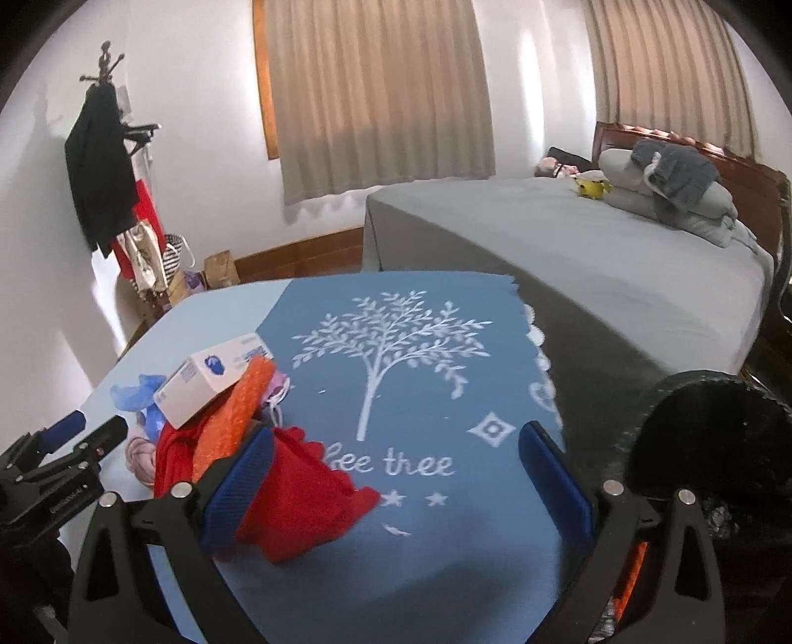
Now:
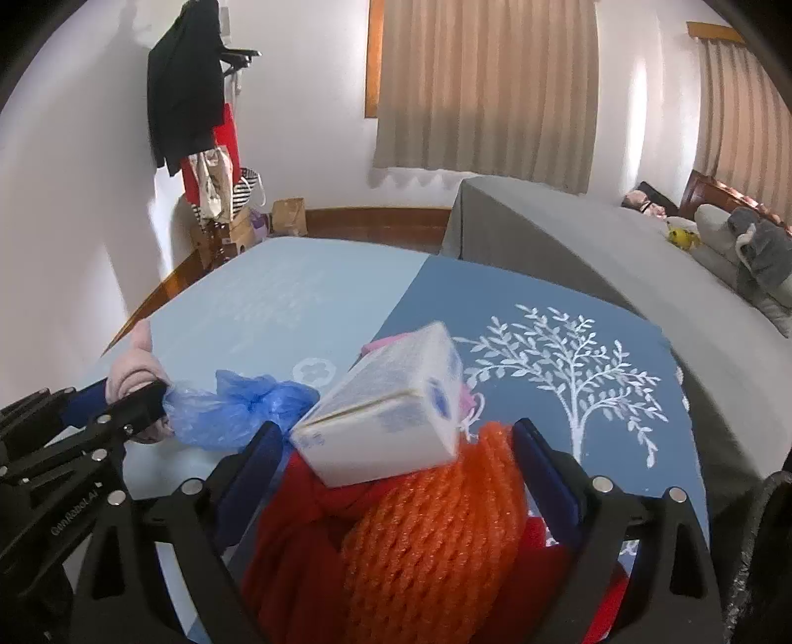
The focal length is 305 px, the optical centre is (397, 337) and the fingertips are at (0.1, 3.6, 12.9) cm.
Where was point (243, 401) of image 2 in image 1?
[152, 387]
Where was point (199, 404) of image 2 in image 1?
[128, 392]
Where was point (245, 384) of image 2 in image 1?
[152, 378]
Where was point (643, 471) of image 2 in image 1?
[446, 402]
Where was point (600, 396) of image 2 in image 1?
[409, 350]
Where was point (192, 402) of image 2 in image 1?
[125, 391]
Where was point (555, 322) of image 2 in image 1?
[383, 303]
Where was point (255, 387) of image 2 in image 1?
[158, 379]
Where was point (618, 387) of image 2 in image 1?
[434, 339]
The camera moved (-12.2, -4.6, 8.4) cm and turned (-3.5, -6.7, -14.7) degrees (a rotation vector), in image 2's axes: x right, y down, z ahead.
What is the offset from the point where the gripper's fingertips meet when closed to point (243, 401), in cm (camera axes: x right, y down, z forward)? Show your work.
Same point in image 1: (152, 387)
Lens distortion: too large to triangulate
Depth by eye ≈ 12.6 cm
Right of the camera ≈ -7.1 cm
Down from the camera ≈ 2.9 cm
Offset = (right, down, depth) - fingertips = (-7.1, 2.9, 12.6) - (0.1, 3.6, 12.9) = (-7.2, -0.7, -0.3) cm
Between the fingers? no
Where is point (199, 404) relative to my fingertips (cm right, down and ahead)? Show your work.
Same point in image 1: (128, 392)
Lens distortion: too large to triangulate
Depth by eye ≈ 11.7 cm
Right of the camera ≈ -9.1 cm
Down from the camera ≈ 3.1 cm
Offset = (right, down, depth) - fingertips = (-9.1, 3.1, 11.7) - (0.1, 3.6, 12.9) = (-9.2, -0.5, -1.2) cm
Between the fingers? no
